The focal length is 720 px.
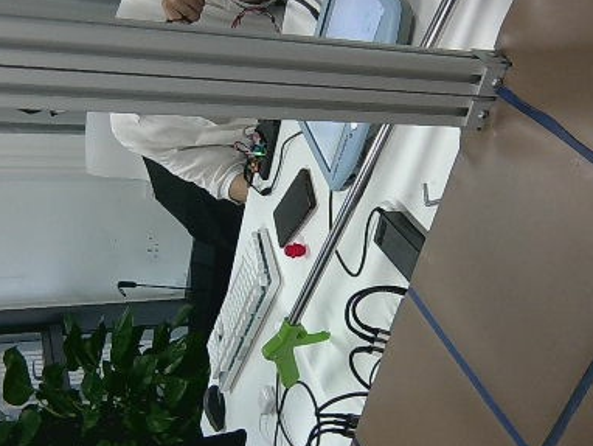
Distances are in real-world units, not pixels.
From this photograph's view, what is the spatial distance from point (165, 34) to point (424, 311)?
403 millimetres

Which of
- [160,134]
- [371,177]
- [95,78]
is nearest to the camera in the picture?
[95,78]

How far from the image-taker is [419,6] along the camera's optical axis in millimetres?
889

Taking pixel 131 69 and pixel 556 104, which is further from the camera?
pixel 556 104

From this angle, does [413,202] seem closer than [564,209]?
No

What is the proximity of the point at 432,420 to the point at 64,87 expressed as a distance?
0.491 meters

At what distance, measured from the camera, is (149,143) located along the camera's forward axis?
5.760 feet

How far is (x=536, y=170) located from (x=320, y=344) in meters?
0.624

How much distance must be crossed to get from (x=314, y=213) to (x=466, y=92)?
57.7 centimetres

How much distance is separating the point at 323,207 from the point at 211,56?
0.629 m

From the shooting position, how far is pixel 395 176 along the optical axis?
3.067 ft

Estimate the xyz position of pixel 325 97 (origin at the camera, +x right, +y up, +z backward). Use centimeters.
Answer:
(2.3, 9.9, -57.3)

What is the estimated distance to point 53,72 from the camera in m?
0.489

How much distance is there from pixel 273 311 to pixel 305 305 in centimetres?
31.4

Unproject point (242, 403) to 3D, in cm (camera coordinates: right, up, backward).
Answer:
(-11.3, -38.0, -151.5)

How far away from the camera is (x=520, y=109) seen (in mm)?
611

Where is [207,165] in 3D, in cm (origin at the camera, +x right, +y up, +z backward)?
(-22.2, 14.2, -179.6)

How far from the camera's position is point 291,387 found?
116.5cm

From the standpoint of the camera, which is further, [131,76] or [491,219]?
[491,219]

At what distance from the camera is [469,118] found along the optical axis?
2.080 feet

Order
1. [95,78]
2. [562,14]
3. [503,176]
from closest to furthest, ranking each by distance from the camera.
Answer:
[95,78] → [562,14] → [503,176]

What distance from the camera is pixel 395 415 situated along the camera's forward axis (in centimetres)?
81.3

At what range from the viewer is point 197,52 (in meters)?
0.519
